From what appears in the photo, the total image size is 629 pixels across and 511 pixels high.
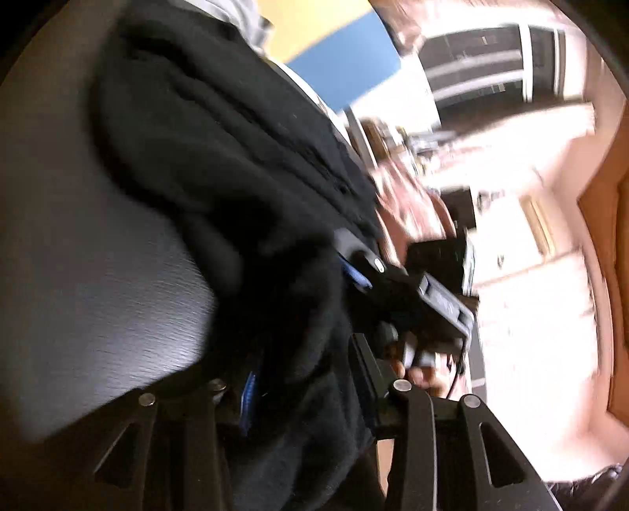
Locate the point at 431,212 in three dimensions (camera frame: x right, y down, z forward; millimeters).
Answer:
(294, -145, 523)

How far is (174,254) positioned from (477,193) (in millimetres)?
2337

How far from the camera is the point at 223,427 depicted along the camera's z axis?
0.059m

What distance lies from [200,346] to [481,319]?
11.594 ft

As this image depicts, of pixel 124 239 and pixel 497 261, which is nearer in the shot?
pixel 124 239

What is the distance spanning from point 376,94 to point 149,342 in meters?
1.579

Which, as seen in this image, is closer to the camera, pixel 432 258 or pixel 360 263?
pixel 360 263

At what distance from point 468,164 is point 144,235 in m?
2.123

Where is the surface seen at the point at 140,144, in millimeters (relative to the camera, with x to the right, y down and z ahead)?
(-83, -63, 85)

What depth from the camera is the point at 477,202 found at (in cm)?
171.2

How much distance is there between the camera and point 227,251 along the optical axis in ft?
0.405

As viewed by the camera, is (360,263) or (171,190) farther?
(360,263)

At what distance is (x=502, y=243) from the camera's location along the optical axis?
2.502 m

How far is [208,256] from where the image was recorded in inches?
4.47

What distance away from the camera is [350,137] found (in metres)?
0.929

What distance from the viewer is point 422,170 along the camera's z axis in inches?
58.39

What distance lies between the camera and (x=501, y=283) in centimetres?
251.1
